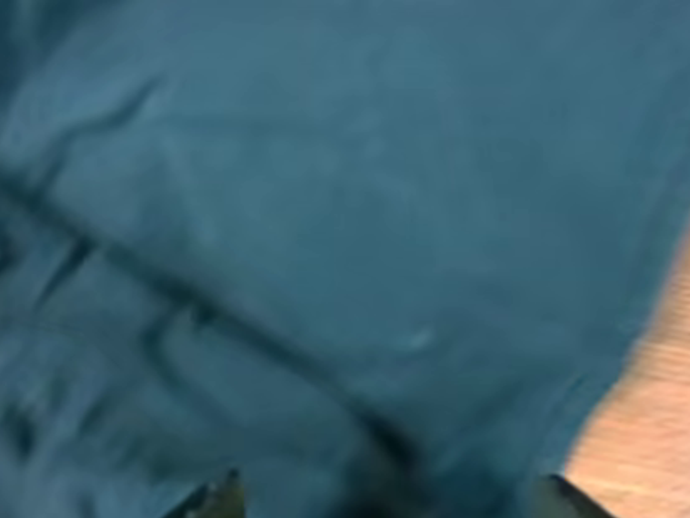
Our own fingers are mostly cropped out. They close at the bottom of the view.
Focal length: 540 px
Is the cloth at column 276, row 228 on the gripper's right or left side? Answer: left
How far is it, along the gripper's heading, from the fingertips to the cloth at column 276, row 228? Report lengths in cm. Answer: 9.7
